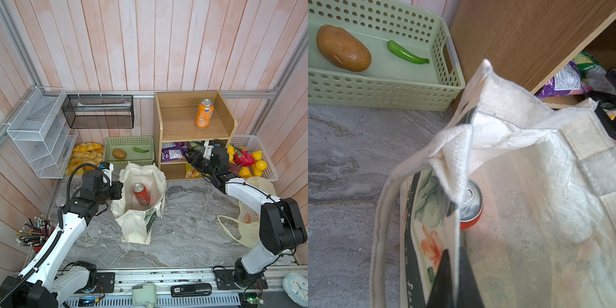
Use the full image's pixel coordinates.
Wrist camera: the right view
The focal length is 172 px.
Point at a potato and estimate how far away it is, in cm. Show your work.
Location: (342, 48)
Edge pixels: (331, 63), (353, 36)
Size in pixels = sqrt((353 - 331)**2 + (63 - 36)**2) = 35 px
True size ~ 6.1 cm
Distance from the camera = focal length * true size / size in pixels = 172 * 6.1 / 35 = 30.0 cm
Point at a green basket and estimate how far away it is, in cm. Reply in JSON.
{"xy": [372, 83], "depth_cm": 27.8}
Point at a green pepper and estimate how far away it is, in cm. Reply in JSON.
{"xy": [408, 54], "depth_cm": 40.3}
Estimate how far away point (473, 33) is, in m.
0.328
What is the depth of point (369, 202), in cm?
27.5
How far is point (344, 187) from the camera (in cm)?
26.9
